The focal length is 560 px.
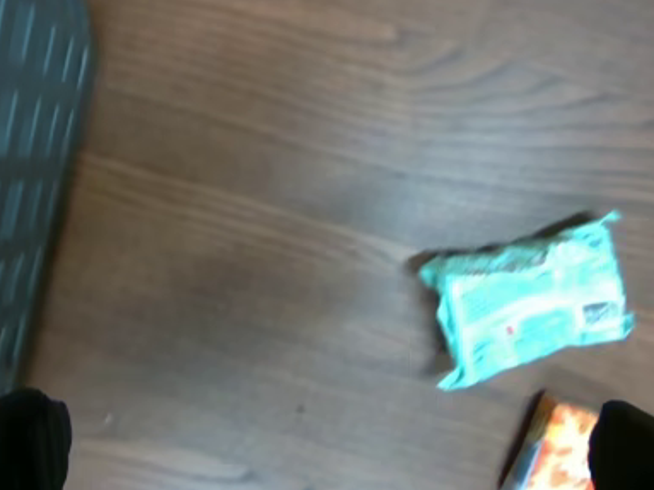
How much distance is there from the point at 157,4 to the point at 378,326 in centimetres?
23.2

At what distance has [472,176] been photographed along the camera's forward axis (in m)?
0.335

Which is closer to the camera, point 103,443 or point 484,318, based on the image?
point 484,318

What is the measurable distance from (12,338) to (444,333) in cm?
23.0

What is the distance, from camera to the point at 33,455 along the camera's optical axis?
0.293ft

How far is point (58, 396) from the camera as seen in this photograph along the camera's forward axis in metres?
0.341

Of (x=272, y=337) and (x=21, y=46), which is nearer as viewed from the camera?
(x=21, y=46)

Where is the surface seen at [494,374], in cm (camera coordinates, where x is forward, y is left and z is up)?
(32.2, -9.6, -7.5)

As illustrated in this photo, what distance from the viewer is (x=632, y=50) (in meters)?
0.330

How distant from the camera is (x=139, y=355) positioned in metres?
0.340

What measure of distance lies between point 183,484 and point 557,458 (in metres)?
0.227

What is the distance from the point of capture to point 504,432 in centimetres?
35.2

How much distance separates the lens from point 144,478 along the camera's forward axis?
34.8 centimetres

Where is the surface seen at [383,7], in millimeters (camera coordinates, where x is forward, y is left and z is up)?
(323, -33, 140)

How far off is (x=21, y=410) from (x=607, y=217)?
1.071ft

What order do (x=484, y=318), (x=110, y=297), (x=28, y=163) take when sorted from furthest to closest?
(x=110, y=297) > (x=484, y=318) > (x=28, y=163)

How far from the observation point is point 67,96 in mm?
272

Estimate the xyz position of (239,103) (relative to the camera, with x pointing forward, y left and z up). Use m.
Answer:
(0.326, 0.052, 0.084)

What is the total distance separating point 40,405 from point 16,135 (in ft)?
0.560

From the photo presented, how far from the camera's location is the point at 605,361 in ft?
1.146

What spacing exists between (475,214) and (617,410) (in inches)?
10.03

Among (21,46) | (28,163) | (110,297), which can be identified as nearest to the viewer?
(21,46)
